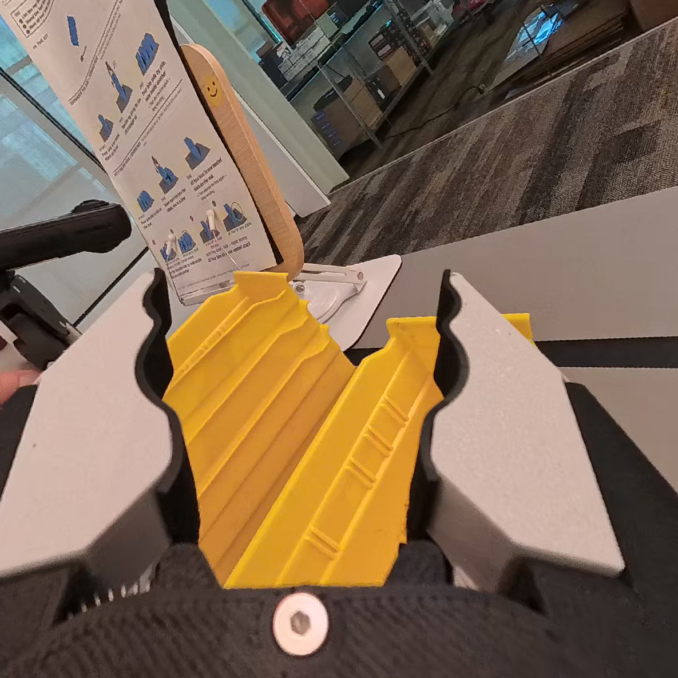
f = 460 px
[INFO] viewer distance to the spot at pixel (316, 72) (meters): 3.71
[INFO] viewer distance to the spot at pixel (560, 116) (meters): 2.13
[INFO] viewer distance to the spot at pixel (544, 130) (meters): 2.14
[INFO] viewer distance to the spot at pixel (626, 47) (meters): 2.14
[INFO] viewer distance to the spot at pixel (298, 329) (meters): 0.37
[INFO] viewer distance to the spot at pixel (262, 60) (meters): 3.47
